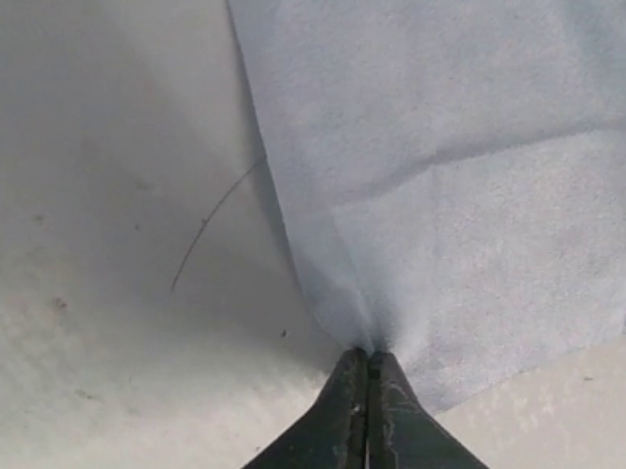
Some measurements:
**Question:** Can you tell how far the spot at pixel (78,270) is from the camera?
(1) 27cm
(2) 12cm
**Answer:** (2) 12cm

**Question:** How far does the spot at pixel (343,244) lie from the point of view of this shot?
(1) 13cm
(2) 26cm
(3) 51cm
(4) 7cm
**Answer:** (1) 13cm

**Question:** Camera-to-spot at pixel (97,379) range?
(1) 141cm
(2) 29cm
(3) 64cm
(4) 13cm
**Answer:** (4) 13cm

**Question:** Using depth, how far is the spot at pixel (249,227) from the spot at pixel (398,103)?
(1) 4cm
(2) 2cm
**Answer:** (1) 4cm

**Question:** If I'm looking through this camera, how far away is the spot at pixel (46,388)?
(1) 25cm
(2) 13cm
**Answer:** (2) 13cm

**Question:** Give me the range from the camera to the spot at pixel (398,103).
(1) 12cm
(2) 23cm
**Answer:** (1) 12cm

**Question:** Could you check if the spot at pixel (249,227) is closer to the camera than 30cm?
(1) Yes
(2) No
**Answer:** (1) Yes

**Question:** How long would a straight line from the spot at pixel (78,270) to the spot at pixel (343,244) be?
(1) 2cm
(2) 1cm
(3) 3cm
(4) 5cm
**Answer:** (4) 5cm

